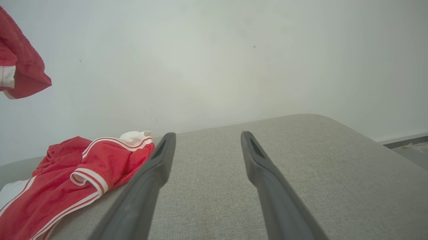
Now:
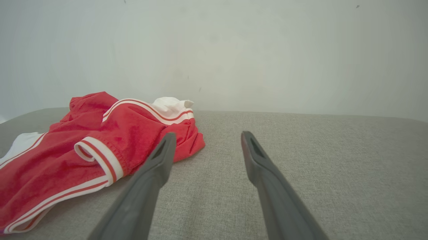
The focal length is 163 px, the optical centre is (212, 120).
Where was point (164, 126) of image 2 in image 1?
[131, 152]
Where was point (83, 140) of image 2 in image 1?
[76, 170]
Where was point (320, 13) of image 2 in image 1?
[231, 54]
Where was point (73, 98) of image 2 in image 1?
[50, 146]
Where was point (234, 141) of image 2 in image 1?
[184, 152]
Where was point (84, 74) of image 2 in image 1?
[42, 124]
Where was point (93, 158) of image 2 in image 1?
[85, 182]
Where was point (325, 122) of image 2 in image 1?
[246, 127]
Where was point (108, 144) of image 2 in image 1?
[94, 169]
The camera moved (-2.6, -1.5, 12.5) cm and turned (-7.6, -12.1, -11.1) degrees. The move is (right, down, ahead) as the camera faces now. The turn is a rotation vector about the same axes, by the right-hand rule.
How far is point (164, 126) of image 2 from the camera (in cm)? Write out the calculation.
Match in image 1: (131, 152)
Lens distortion: small
With the camera's turn undone = (131, 152) rotated by (7.6, 12.1, 11.1) degrees = (169, 117)
Parallax in y = 117 - 126 = -9 px, too small to triangulate
Depth by eye ~ 22.5 cm
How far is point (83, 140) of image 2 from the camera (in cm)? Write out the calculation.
Match in image 1: (76, 170)
Lens distortion: small
With the camera's turn undone = (76, 170) rotated by (7.6, 12.1, 11.1) degrees = (124, 122)
Parallax in x = 124 - 83 = 41 px
Pixels from centre = 124 - 212 = -88 px
Depth = (focal length * move right - pixels from centre * move ahead) / parallax = (163 * (-2.6) - (-88) * 12.5) / 41 = (-423.8 - (-1100)) / 41 = 676.2 / 41 = 16.5 cm
